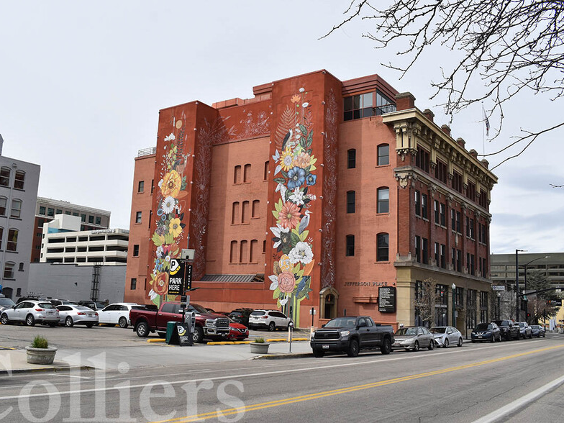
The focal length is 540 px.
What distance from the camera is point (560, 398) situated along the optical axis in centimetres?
1238

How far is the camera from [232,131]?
54.4m

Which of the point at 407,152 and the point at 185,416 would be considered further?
the point at 407,152

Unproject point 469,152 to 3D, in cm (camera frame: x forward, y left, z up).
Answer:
(5982, -2052, 643)

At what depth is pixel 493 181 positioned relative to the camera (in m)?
65.8

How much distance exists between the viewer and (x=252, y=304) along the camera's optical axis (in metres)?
46.4

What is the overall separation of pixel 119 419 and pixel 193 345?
1755cm

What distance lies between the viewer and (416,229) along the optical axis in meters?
45.6

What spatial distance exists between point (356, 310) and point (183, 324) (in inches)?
876

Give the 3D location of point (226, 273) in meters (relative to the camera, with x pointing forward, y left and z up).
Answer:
(51.22, 5.30, -5.91)

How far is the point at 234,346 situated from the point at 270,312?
1586 centimetres

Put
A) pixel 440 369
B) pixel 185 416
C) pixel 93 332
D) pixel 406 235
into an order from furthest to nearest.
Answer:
pixel 406 235 > pixel 93 332 > pixel 440 369 > pixel 185 416

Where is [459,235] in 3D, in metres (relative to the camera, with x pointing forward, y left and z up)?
(55.60, -18.06, -2.45)

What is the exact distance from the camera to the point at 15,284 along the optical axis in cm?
5346

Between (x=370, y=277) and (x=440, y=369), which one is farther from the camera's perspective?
(x=370, y=277)

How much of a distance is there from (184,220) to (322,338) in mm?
29789

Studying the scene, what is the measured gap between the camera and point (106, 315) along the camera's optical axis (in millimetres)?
37034

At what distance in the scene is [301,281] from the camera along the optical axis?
4431 centimetres

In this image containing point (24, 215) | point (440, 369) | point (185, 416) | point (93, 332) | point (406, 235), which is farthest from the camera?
point (24, 215)

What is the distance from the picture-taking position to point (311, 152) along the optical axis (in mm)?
45708

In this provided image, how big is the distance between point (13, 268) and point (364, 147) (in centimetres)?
3637

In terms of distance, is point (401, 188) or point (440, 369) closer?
point (440, 369)

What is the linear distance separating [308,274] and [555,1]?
128 feet
